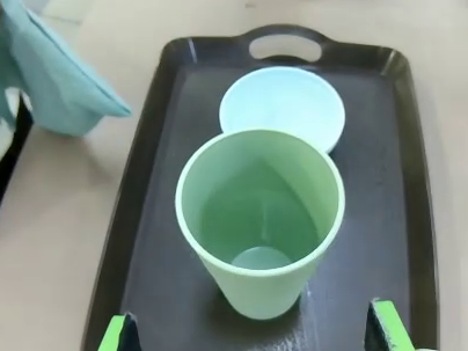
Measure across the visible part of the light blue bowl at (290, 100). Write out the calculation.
True size: about 11.2 cm
Edge pixels: (226, 93), (344, 116)
Size in pixels = sqrt((344 - 226)^2 + (116 - 93)^2) = 120 px
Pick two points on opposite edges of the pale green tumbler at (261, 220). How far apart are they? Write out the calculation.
True size: about 8.6 cm
Edge pixels: (182, 172), (322, 257)
Size in pixels = sqrt((322 - 182)^2 + (257 - 172)^2) = 164 px
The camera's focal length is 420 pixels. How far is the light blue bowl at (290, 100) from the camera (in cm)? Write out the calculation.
Distance from the camera = focal length * true size / size in pixels = 420 * 11.2 / 120 = 39.2 cm
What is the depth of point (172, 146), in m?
0.433
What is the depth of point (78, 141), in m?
0.449
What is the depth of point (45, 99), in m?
0.379
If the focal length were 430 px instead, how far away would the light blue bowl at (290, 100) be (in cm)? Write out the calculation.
Distance from the camera = focal length * true size / size in pixels = 430 * 11.2 / 120 = 40.1 cm
